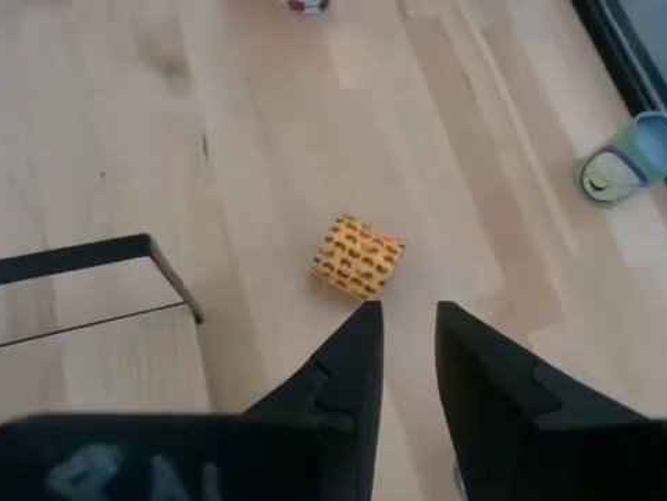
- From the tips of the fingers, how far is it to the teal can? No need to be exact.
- 406 millimeters
